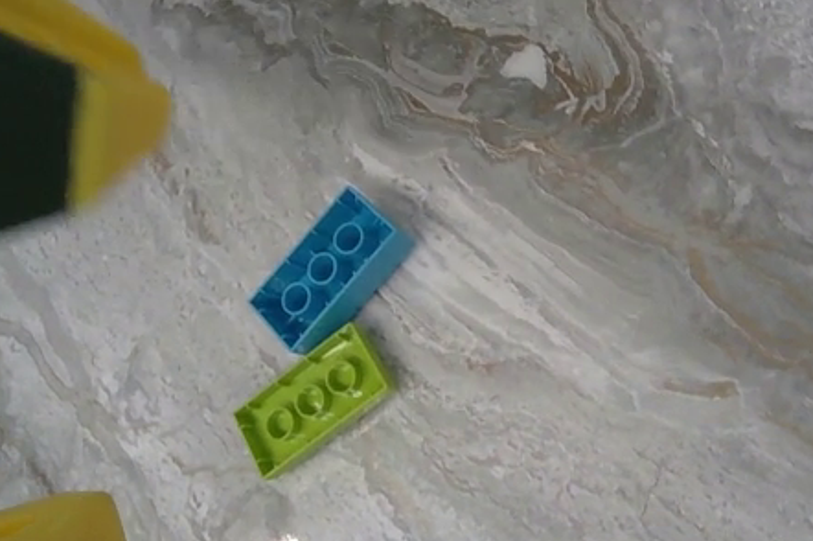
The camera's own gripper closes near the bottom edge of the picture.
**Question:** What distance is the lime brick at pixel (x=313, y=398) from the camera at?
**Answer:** 28.9 cm

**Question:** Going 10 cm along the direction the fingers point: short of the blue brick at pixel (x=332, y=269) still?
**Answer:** yes

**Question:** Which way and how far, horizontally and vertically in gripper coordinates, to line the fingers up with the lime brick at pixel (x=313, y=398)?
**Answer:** 6.2 cm left, then 10.6 cm down

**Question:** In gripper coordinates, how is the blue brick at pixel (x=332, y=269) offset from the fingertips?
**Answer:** 5.6 cm left, then 6.3 cm down, then 19.5 cm forward

